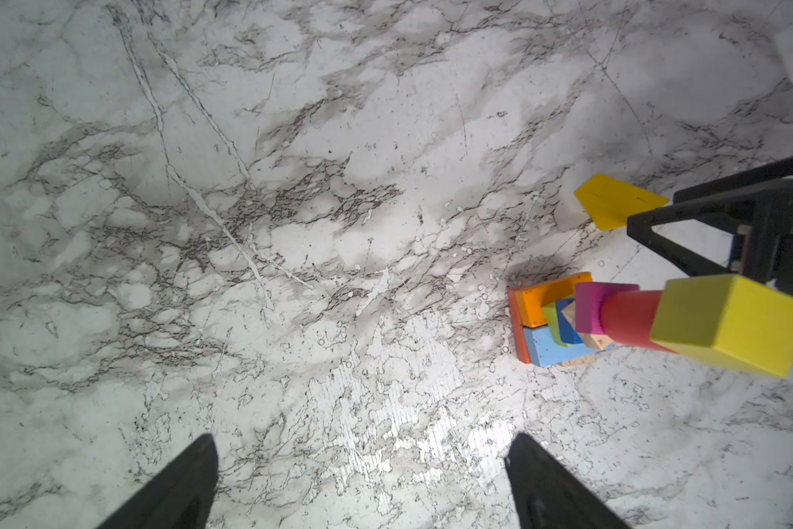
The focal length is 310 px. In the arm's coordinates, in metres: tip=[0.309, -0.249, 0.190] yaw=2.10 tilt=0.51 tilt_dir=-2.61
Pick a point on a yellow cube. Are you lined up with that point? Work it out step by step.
Yellow cube: pixel (722, 323)
Where the gripper would land: (355, 346)
Error right in the image: about 0.144 m
Error up in the image: about 0.034 m
Image right, in the arm's axes = (cos(yaw), sin(yaw)) = (cos(2.10), sin(2.10)) = (-0.505, 0.863)
Image up, in the arm's axes = (-sin(yaw), cos(yaw)) = (-0.863, -0.505)
Move = error right * image right + error up * image up = 0.144 * (-0.505, 0.863) + 0.034 * (-0.863, -0.505) = (-0.102, 0.107) m
Target = tip + move = (0.309, -0.249) + (-0.102, 0.107) = (0.207, -0.142) m
Length of the move = sqrt((-0.102)^2 + 0.107^2) = 0.148 m
Lined up (within 0.02 m)? 0.148 >= 0.02, so no
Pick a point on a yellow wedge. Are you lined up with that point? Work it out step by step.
Yellow wedge: pixel (615, 200)
Where the gripper would land: (355, 346)
Error right in the image: about 0.215 m
Error up in the image: about 0.116 m
Image right, in the arm's axes = (cos(yaw), sin(yaw)) = (cos(2.10), sin(2.10)) = (-0.505, 0.863)
Image up, in the arm's axes = (-sin(yaw), cos(yaw)) = (-0.863, -0.505)
Move = error right * image right + error up * image up = 0.215 * (-0.505, 0.863) + 0.116 * (-0.863, -0.505) = (-0.209, 0.127) m
Target = tip + move = (0.309, -0.249) + (-0.209, 0.127) = (0.100, -0.122) m
Length of the move = sqrt((-0.209)^2 + 0.127^2) = 0.245 m
Lined up (within 0.02 m)? 0.245 >= 0.02, so no
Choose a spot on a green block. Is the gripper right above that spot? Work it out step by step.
Green block: pixel (550, 321)
Where the gripper would land: (355, 346)
Error right in the image: about 0.153 m
Error up in the image: about 0.024 m
Image right, in the arm's axes = (cos(yaw), sin(yaw)) = (cos(2.10), sin(2.10)) = (-0.505, 0.863)
Image up, in the arm's axes = (-sin(yaw), cos(yaw)) = (-0.863, -0.505)
Move = error right * image right + error up * image up = 0.153 * (-0.505, 0.863) + 0.024 * (-0.863, -0.505) = (-0.098, 0.120) m
Target = tip + move = (0.309, -0.249) + (-0.098, 0.120) = (0.211, -0.129) m
Length of the move = sqrt((-0.098)^2 + 0.120^2) = 0.155 m
Lined up (within 0.02 m)? 0.155 >= 0.02, so no
